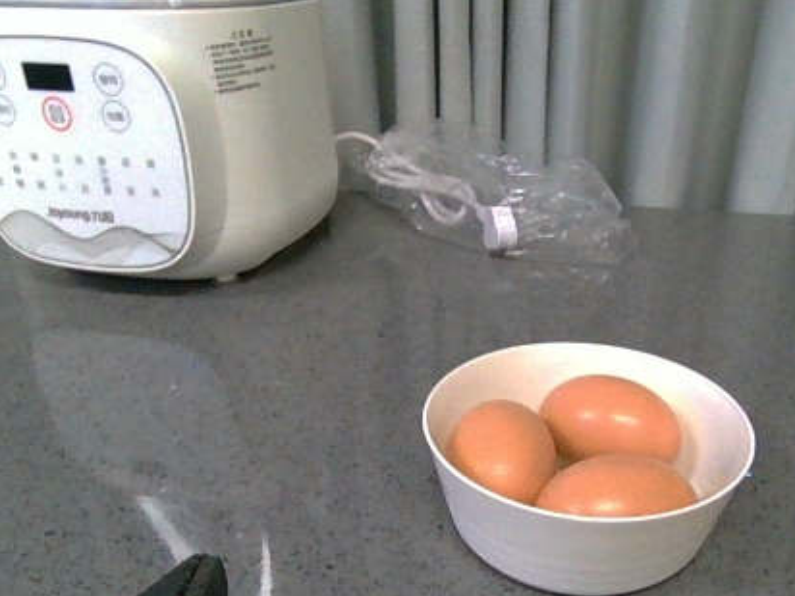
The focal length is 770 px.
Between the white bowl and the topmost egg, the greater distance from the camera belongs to the topmost egg.
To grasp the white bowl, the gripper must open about 0.103 m.
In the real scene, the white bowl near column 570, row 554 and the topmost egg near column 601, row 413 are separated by 0.072 m, point to point.
